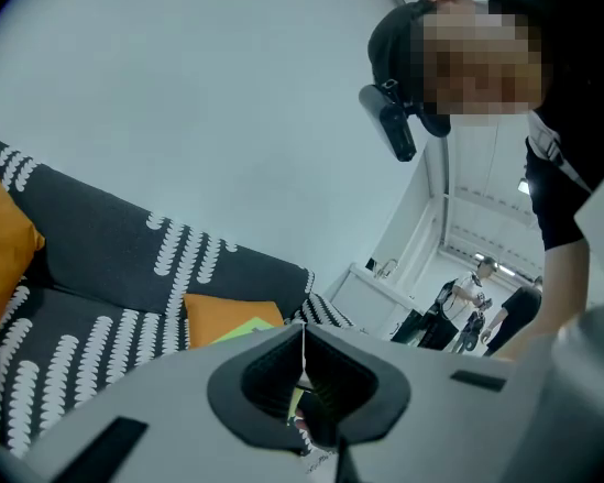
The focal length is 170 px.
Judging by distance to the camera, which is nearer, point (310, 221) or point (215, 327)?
point (215, 327)

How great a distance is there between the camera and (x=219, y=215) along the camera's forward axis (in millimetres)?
567

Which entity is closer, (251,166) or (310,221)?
(251,166)

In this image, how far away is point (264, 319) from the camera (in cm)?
57.3

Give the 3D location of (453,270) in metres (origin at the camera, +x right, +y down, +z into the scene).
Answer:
(4.226, 0.784, 3.601)

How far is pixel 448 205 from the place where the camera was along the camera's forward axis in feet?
8.22

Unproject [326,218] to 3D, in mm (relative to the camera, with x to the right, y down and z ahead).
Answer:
(133, -128, 901)

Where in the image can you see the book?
[251, 328]

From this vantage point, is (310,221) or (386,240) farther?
(386,240)

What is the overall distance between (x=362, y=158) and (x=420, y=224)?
240.0 centimetres

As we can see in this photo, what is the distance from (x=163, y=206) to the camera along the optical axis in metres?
0.44

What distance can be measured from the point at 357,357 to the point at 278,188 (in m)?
0.68

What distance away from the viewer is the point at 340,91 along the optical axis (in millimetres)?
628

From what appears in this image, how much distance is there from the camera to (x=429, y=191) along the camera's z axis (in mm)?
2392

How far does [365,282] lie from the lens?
1.17 m

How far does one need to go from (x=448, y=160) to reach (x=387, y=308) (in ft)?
7.50

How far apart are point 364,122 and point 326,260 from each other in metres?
0.85

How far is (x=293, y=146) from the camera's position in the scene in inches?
24.82
